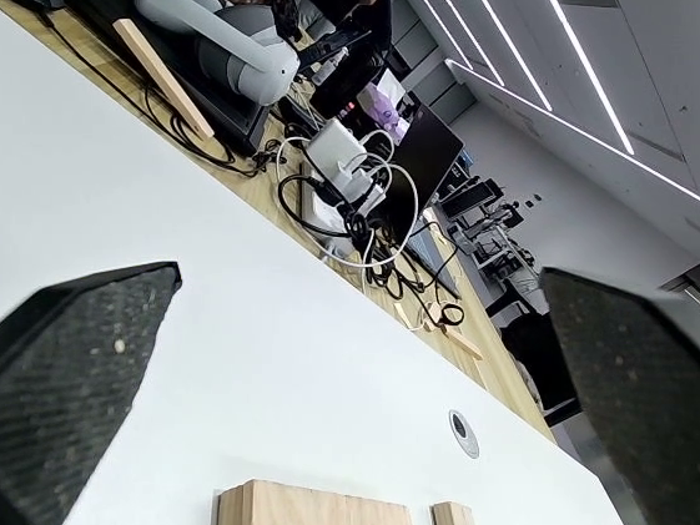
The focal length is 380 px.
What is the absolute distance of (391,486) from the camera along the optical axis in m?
0.30

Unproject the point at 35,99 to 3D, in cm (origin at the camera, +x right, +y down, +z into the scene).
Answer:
(-21.8, -11.3, 26.6)

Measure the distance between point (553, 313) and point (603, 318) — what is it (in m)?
0.01

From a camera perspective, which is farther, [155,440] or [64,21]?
[64,21]

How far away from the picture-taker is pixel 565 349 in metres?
0.07

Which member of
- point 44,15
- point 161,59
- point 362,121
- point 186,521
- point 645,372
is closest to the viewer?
point 645,372

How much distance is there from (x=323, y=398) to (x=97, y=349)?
10.31 inches

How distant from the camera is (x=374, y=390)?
369mm

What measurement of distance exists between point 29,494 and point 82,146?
0.29 metres

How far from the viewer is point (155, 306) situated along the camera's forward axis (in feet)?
0.25

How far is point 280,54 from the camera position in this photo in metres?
0.47

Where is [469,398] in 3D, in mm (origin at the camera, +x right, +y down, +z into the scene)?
(176, 200, 548)

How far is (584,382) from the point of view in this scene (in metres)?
0.07

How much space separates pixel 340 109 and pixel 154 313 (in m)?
1.08

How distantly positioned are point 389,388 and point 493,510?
178 millimetres

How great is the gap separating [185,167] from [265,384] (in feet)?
0.71

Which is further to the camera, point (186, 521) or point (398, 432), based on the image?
point (398, 432)

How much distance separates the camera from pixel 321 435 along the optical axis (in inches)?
10.92

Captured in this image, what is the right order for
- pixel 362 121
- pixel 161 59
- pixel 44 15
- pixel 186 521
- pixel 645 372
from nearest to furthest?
pixel 645 372 < pixel 186 521 < pixel 44 15 < pixel 161 59 < pixel 362 121

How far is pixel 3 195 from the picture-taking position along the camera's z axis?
207 mm

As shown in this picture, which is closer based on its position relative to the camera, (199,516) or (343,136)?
(199,516)

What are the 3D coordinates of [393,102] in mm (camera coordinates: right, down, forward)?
(133, -485, 1141)

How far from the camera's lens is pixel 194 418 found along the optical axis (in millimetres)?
213
